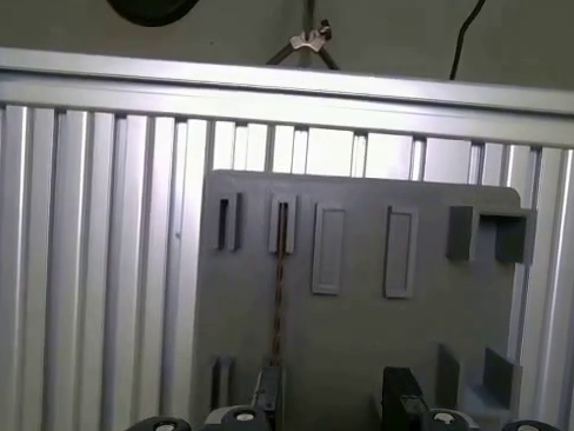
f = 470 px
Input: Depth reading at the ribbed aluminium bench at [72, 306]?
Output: Somewhere near 30.9 cm.
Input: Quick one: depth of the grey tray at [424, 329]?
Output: It's roughly 30.2 cm from the lens.
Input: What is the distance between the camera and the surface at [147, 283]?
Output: 30.9 cm from the camera.
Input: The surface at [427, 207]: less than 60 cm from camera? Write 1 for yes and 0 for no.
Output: 1
